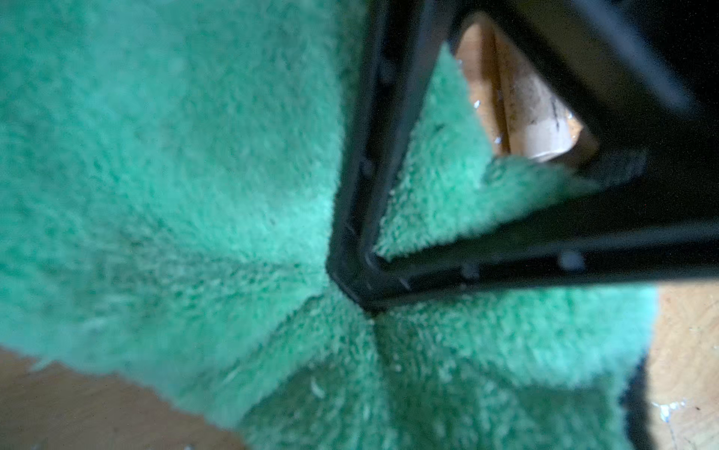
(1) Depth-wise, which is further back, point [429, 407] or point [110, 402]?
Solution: point [110, 402]
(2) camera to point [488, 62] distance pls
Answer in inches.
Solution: 5.1 in
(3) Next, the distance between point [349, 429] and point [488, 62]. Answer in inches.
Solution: 6.2 in
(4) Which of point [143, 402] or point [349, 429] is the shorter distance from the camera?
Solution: point [349, 429]
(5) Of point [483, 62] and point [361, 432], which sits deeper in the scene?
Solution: point [483, 62]
